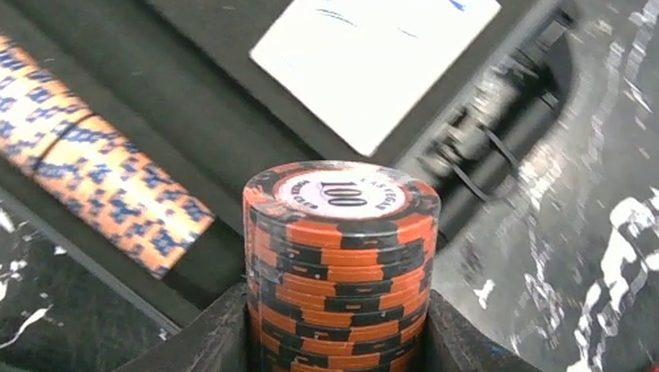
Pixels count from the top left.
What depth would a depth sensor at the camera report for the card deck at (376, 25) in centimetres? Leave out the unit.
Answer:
25.2
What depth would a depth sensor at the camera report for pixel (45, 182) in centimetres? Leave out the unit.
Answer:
24.2
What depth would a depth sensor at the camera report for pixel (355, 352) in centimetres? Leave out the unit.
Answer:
10.5
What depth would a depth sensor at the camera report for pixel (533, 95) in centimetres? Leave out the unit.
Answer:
30.1
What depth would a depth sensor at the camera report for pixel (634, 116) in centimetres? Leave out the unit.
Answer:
32.9
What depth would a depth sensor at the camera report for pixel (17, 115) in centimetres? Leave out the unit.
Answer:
23.4
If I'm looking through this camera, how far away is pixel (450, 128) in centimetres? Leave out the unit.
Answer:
26.7
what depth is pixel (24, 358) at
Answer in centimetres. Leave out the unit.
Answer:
31.0
